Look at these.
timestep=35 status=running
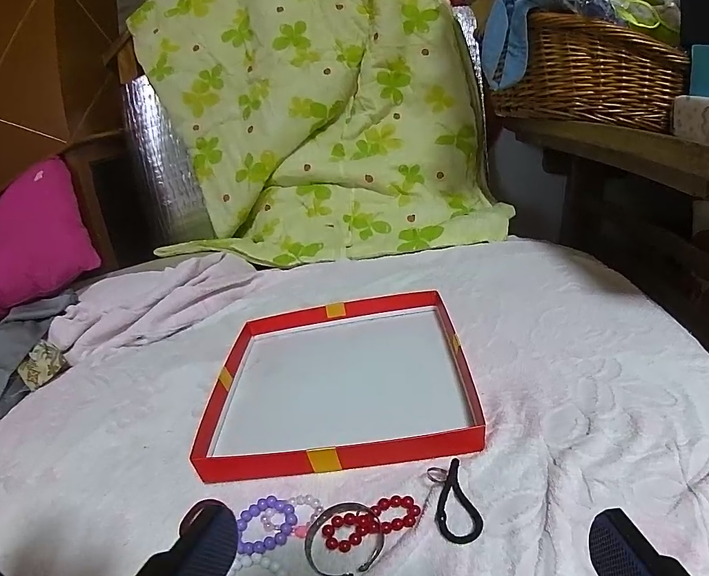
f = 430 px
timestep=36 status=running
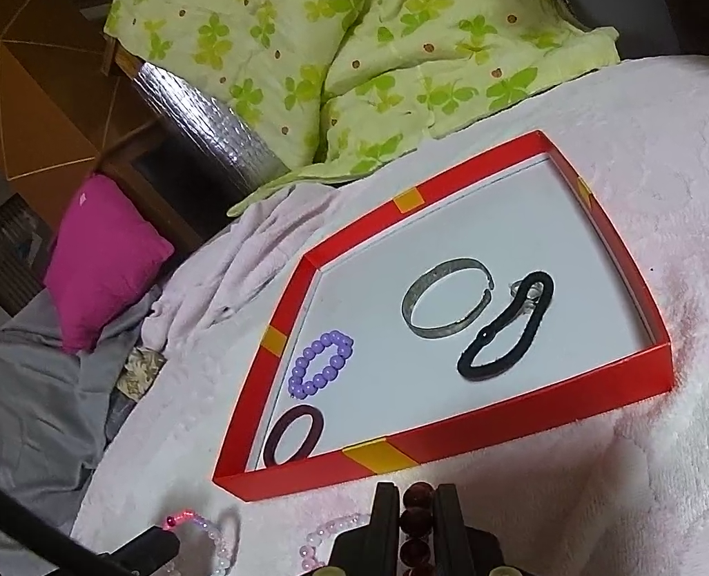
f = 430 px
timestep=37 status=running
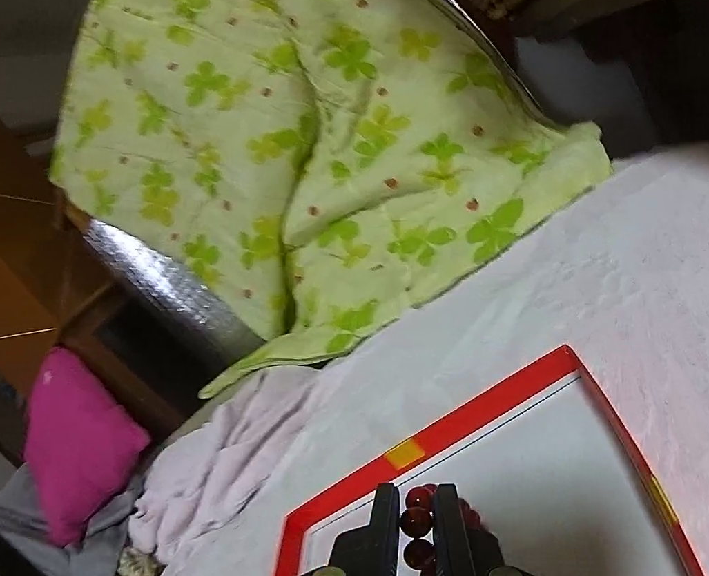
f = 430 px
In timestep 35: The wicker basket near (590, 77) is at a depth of 612 mm.
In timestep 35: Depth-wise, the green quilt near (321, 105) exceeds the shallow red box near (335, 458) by 665 mm.
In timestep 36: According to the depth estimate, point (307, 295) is 415 mm from the camera.
